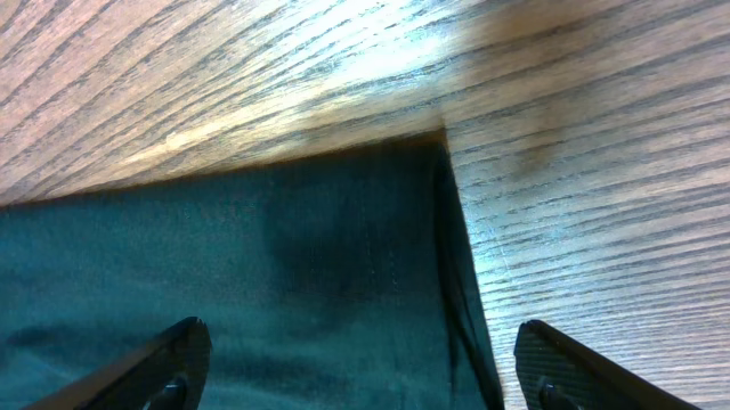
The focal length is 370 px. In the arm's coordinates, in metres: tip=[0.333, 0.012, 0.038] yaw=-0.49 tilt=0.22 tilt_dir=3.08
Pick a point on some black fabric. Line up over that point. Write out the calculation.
Black fabric: pixel (305, 251)
Where the gripper would land: (384, 249)
Gap right in the picture ≈ -0.029 m
Gap up in the picture ≈ -0.007 m
Picture right, in the arm's axes = (cos(yaw), sin(yaw)) = (cos(-0.49), sin(-0.49)) = (0.882, -0.471)
Picture up, in the arm's axes = (-sin(yaw), cos(yaw)) = (0.471, 0.882)
Move = gap right * picture right + gap up * picture up = -0.029 * (0.882, -0.471) + (-0.007) * (0.471, 0.882) = (-0.029, 0.007) m
New position = tip + move = (0.333, 0.012) + (-0.029, 0.007) = (0.304, 0.019) m
Length of the move = sqrt((-0.029)^2 + 0.007^2) = 0.030 m
Lined up to begin with (within 0.02 m)? 0.030 >= 0.02, so no
